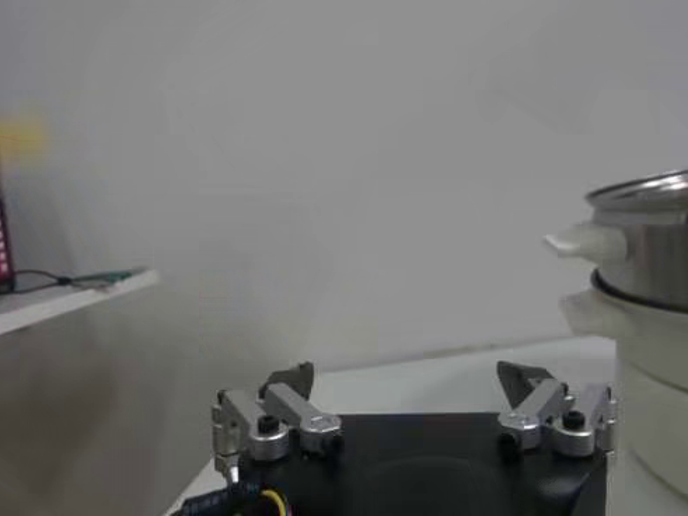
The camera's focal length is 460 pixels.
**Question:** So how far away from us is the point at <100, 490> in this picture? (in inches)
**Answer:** 35.5 in

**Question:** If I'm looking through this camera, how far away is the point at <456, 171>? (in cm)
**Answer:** 64.7 cm

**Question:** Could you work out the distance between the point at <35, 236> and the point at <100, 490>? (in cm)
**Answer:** 48.6 cm

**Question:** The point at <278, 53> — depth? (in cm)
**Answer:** 67.8 cm

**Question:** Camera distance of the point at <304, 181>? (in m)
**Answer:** 0.702 m

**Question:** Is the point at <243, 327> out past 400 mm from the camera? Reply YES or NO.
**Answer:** YES

